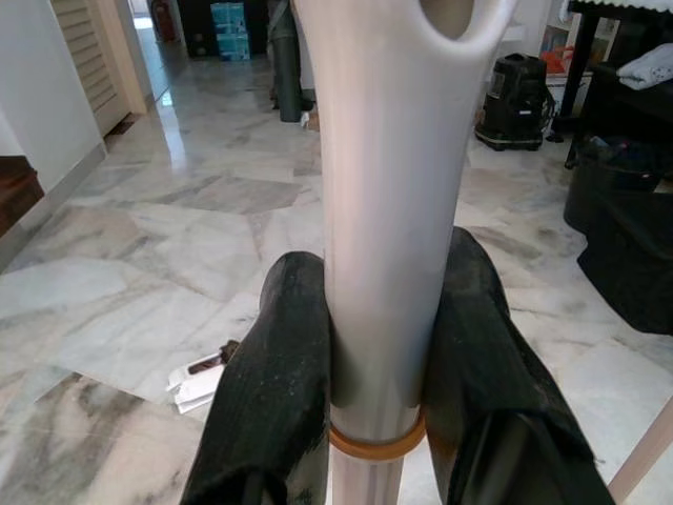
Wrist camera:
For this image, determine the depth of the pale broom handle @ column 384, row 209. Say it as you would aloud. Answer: six centimetres
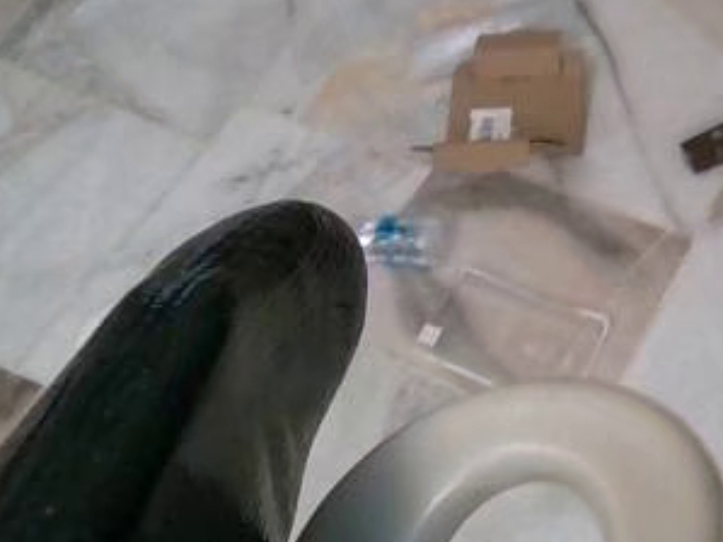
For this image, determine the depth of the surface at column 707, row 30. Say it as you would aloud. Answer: one hundred three centimetres
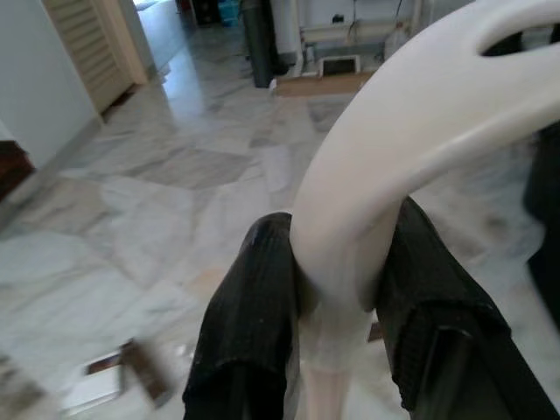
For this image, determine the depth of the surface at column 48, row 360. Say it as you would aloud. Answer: ninety-two centimetres
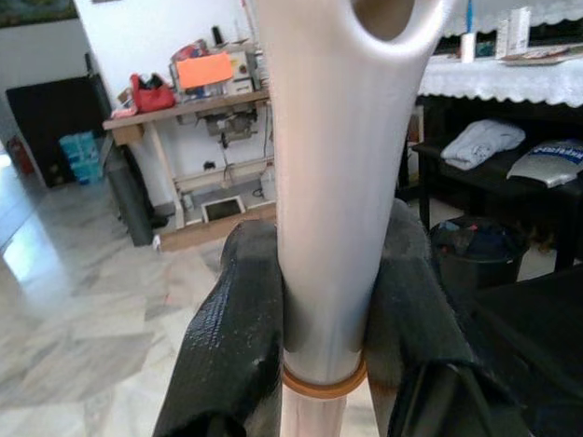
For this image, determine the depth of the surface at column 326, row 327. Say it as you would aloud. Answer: eight centimetres
